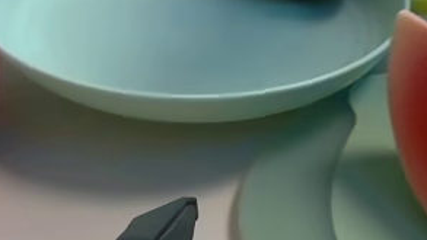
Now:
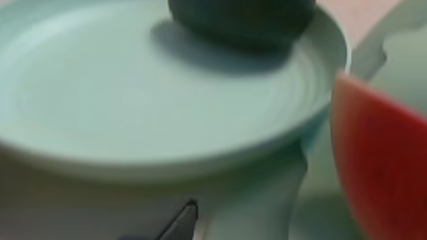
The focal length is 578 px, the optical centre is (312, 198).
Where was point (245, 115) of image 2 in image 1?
[290, 64]
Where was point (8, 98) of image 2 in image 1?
[40, 30]
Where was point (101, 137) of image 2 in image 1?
[135, 77]
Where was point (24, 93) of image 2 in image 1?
[57, 27]
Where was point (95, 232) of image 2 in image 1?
[123, 174]
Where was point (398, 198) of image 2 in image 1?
out of view
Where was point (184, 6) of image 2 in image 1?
out of view
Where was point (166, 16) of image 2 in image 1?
out of view
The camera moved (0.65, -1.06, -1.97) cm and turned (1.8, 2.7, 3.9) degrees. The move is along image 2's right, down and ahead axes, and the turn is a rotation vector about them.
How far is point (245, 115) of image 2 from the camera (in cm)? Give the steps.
In image 1: (290, 64)
Lens distortion: small
Without the rotation = (290, 64) rotated by (-1.8, -2.7, -3.9) degrees = (254, 85)
Disparity in y = 85 - 115 = -30 px
Pixels from centre = 85 - 198 = -113 px
Depth = (focal length * move down - pixels from centre * move ahead) / disparity = (578 * (-1.06) - (-113) * (-1.97)) / (-30) = (-612.68 - 222.61) / (-30) = -835.29 / (-30) = 27.8 cm
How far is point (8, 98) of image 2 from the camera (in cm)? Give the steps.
In image 1: (40, 30)
Lens distortion: small
Without the rotation = (40, 30) rotated by (-1.8, -2.7, -3.9) degrees = (-2, 66)
Disparity in y = 66 - 98 = -32 px
Pixels from centre = 66 - 198 = -132 px
Depth = (focal length * move down - pixels from centre * move ahead) / disparity = (578 * (-1.06) - (-132) * (-1.97)) / (-32) = (-612.68 - 260.04) / (-32) = -872.72 / (-32) = 27.3 cm
